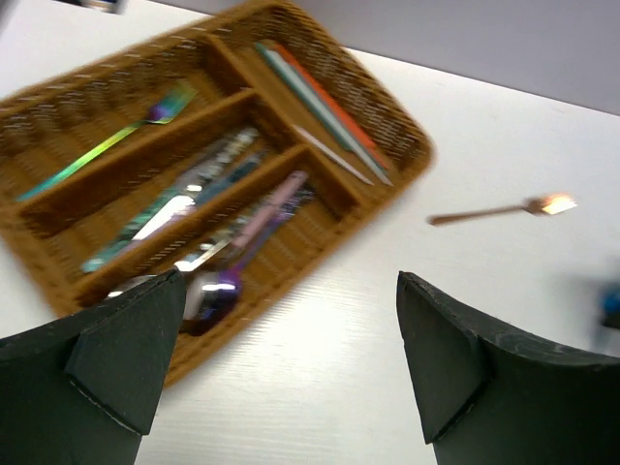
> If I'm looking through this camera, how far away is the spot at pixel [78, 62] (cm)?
Roughly 44 cm.
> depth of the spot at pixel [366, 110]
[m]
Roughly 0.46 m.
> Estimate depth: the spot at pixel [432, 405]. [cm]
Roughly 11 cm.
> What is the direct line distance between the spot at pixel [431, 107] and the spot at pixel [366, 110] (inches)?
Roughly 5 in.
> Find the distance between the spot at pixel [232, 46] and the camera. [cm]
Roughly 47 cm.
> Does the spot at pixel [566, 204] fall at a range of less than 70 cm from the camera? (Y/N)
Y.
